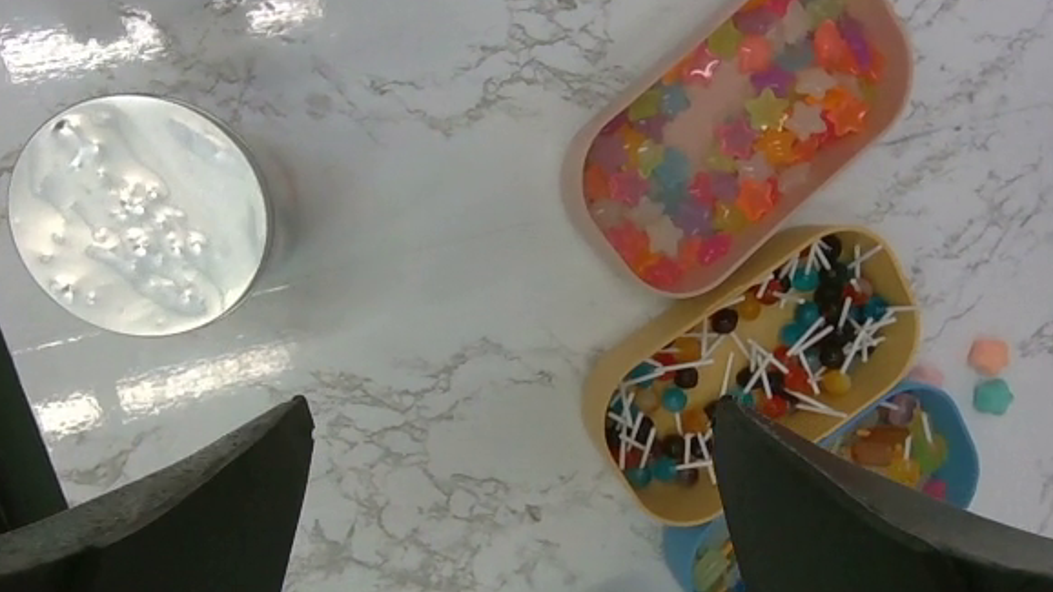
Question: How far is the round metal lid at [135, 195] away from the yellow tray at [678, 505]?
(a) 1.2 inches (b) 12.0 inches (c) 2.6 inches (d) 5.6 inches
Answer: (b)

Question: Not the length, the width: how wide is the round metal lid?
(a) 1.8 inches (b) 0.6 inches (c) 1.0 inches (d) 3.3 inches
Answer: (d)

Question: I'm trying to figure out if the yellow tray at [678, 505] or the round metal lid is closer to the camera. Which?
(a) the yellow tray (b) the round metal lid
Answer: (b)

